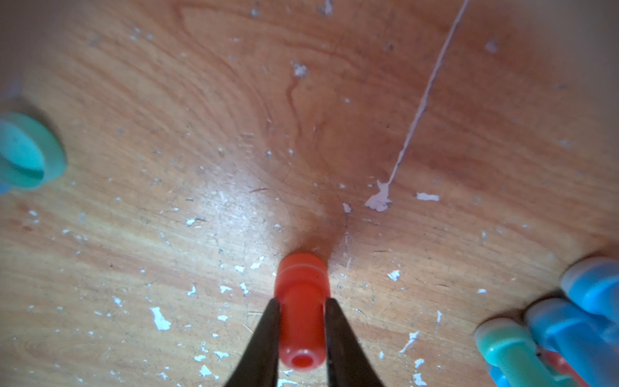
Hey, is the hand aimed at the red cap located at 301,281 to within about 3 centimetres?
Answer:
yes
